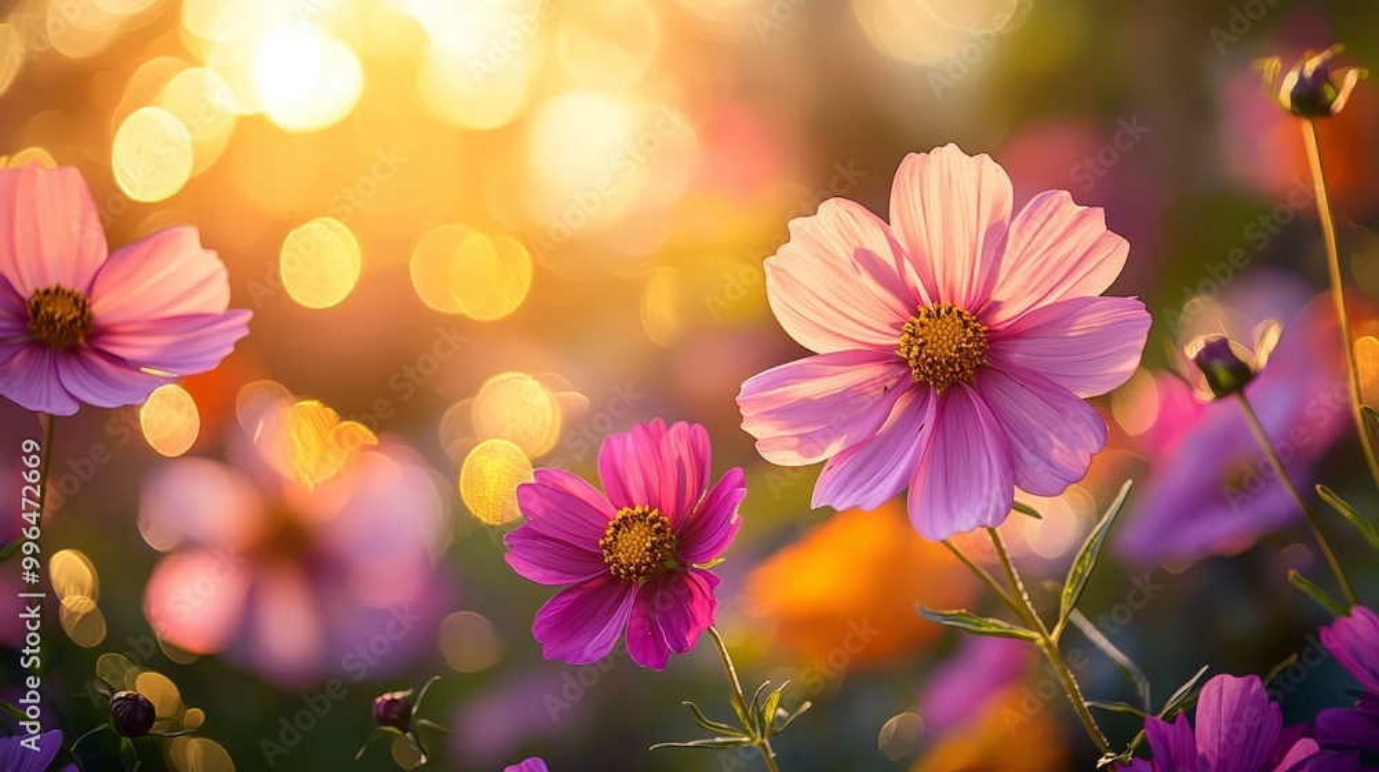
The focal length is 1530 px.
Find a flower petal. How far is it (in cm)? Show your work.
Position in the image: (821, 404)
Edges: (745, 429), (909, 374)
Size in pixels = sqrt((909 - 745)^2 + (429 - 374)^2) = 173 px
True size ≈ 3.1 cm
Depth = focal length * true size / size in pixels = 1530 * 3.1 / 173 = 27.4 cm
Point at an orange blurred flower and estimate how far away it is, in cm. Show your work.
Position in the image: (858, 587)
Edges: (750, 598), (971, 576)
Size in pixels = sqrt((971 - 750)^2 + (598 - 576)^2) = 222 px
True size ≈ 5.5 cm
Depth = focal length * true size / size in pixels = 1530 * 5.5 / 222 = 37.9 cm
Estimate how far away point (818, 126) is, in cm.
55.0
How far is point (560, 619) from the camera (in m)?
0.273
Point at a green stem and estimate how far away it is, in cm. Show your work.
Position in the image: (1050, 647)
Edges: (989, 528), (1105, 752)
Size in pixels = sqrt((1105 - 989)^2 + (752 - 528)^2) = 252 px
True size ≈ 4.2 cm
Depth = focal length * true size / size in pixels = 1530 * 4.2 / 252 = 25.5 cm
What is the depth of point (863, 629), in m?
0.382
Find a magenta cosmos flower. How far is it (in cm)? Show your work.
Position in the image: (945, 346)
Edges: (760, 451), (1127, 244)
Size in pixels = sqrt((1127 - 760)^2 + (451 - 244)^2) = 421 px
True size ≈ 7.4 cm
Depth = focal length * true size / size in pixels = 1530 * 7.4 / 421 = 26.9 cm
